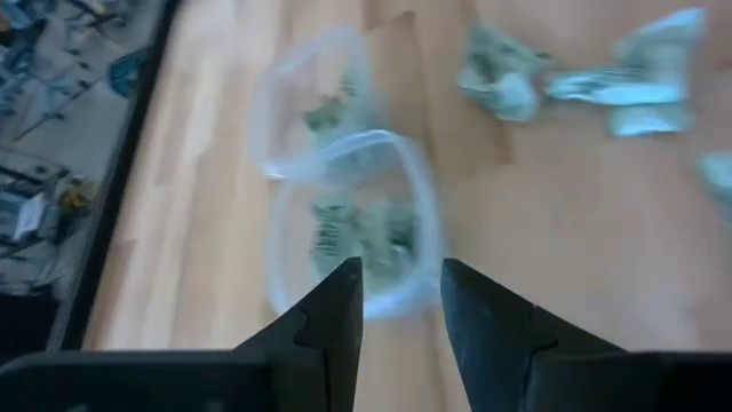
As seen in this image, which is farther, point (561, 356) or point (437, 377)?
point (437, 377)

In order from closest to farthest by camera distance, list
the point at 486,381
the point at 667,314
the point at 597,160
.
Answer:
1. the point at 486,381
2. the point at 667,314
3. the point at 597,160

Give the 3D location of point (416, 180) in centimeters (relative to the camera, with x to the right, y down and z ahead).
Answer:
(2.0, -1.2, 15.7)

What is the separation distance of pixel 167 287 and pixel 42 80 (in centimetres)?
426.4

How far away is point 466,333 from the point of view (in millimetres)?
85

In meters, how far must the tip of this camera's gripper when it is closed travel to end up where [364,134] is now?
0.088

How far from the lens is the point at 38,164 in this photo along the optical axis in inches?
117.75

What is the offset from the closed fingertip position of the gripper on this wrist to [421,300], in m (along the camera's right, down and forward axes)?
(0.017, 0.028, 0.083)

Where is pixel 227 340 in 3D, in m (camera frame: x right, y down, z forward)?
(-0.098, 0.090, 0.253)

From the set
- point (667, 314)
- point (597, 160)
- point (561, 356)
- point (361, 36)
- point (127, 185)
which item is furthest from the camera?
point (127, 185)

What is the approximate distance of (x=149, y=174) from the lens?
398mm

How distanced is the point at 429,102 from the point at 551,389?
0.208 m

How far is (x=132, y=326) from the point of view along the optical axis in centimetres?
31.4

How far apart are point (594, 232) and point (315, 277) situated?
0.425 ft

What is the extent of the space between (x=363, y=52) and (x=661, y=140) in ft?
0.680

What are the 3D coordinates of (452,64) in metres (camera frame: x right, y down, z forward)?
(0.054, -0.094, 0.240)

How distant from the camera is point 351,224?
0.594ft

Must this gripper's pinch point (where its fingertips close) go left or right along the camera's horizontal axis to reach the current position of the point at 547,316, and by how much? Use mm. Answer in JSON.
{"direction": "right", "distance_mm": 24}

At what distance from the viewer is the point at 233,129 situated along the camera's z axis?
34.5 cm

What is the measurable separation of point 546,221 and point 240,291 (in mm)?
203

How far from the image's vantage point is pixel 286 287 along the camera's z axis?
0.175 m

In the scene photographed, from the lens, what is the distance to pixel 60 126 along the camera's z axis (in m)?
3.366

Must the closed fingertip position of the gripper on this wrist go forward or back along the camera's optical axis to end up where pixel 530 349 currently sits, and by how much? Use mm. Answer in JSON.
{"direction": "back", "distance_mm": 51}

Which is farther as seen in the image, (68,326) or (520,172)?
(68,326)

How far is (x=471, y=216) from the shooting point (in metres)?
0.195

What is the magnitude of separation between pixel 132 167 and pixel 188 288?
0.216 meters

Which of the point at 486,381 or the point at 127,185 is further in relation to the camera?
the point at 127,185
